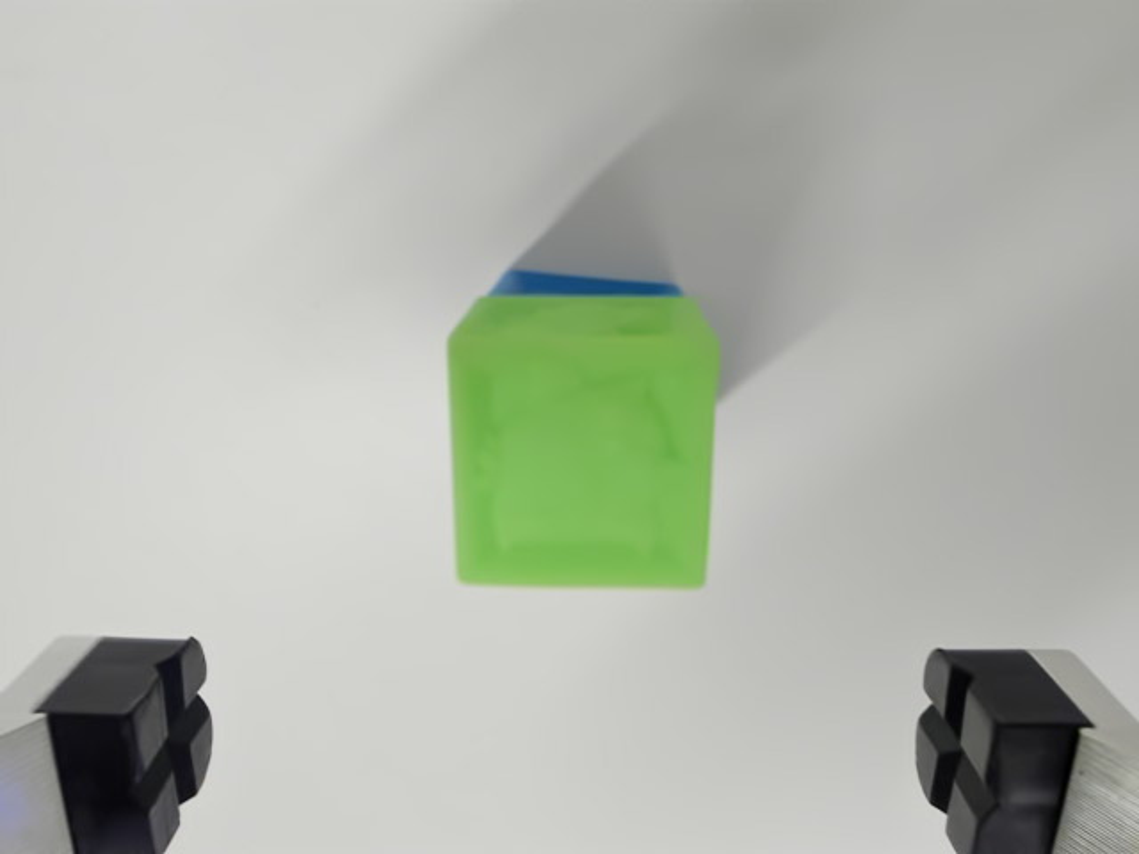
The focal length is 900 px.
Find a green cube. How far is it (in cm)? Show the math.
Location: (582, 395)
Endpoints: (453, 438), (713, 441)
Size in pixels = √((713 − 453)² + (441 − 438)²) = 260 px
Actual size ≈ 5.2 cm
Distance from the camera = focal length × actual size / size in pixels = 900 × 5.2 / 260 = 18.0 cm
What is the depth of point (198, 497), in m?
0.296
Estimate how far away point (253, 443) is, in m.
0.290
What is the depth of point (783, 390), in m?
0.284
